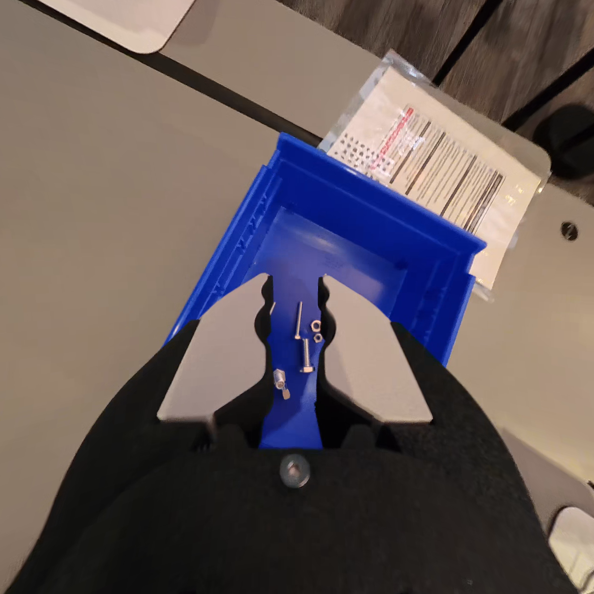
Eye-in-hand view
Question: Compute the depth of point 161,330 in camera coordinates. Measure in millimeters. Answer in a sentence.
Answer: The estimated depth of point 161,330 from the camera is 279 mm.

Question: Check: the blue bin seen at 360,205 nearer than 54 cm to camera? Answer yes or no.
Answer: yes

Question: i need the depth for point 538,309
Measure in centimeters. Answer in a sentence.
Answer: In this image, the depth of point 538,309 is roughly 37.9 cm.

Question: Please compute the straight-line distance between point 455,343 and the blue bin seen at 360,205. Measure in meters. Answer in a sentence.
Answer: In the real scene, point 455,343 and the blue bin seen at 360,205 are separated by 0.241 m, point to point.

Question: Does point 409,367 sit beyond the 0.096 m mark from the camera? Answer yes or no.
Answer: no

